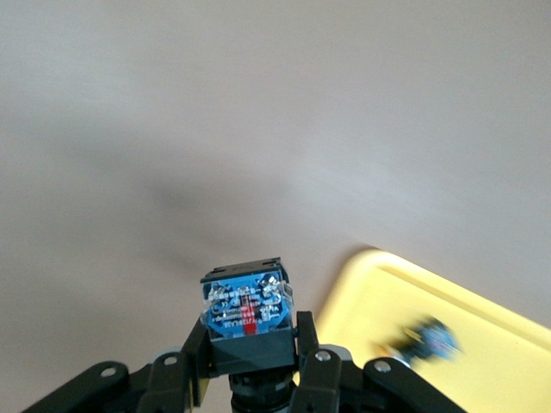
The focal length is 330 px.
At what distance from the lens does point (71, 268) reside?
38.3 cm

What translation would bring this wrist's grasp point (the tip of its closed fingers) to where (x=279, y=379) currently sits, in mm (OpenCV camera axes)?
(12, 9, -31)

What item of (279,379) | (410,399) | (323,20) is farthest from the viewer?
(323,20)

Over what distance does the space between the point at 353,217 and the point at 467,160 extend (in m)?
0.141

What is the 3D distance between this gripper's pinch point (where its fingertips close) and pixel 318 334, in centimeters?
22.2

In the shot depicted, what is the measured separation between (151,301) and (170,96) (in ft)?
0.770

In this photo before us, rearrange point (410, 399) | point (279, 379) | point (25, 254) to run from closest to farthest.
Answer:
point (410, 399)
point (279, 379)
point (25, 254)

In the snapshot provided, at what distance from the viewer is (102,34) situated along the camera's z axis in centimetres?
36.2

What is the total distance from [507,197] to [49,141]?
520 mm

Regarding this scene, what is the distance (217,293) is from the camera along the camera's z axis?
13.2 cm

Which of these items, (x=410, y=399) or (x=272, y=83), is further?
(x=272, y=83)

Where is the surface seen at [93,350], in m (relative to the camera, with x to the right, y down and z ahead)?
(-0.218, 0.169, 0.391)

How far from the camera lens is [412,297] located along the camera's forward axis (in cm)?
38.3

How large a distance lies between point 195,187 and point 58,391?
0.946 ft

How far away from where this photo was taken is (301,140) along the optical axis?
0.370 metres

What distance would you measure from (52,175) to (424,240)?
428 mm

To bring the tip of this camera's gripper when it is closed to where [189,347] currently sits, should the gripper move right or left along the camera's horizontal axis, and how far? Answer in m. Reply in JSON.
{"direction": "left", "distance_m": 0.022}

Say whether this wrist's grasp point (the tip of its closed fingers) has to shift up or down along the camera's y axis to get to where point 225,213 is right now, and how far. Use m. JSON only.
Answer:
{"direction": "up", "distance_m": 0.053}

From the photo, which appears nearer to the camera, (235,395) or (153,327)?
(235,395)

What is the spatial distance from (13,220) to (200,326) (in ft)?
1.185

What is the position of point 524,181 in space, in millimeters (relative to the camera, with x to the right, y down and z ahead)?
(277, -30, 370)

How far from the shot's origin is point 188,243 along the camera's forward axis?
1.248 ft

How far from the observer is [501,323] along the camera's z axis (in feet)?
1.242

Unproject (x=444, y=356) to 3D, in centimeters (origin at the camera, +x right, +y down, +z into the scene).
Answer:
(18.6, 16.6, 36.7)

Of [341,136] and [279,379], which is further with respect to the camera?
[341,136]

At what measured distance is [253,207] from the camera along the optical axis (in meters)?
0.377

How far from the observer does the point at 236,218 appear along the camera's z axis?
0.378 meters
